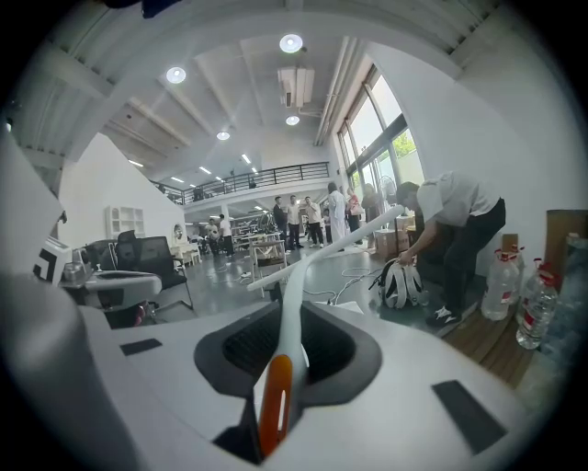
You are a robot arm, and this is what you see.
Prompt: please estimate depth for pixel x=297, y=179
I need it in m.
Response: Approximately 5.789 m.

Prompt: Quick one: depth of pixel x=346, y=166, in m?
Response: Approximately 4.695 m.

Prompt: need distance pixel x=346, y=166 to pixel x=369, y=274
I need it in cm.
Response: Approximately 431.2 cm.

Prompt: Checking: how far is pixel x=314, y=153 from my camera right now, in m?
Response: Approximately 5.654 m.

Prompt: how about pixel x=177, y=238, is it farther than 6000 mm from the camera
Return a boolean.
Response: False

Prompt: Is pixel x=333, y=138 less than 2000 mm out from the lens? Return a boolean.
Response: False

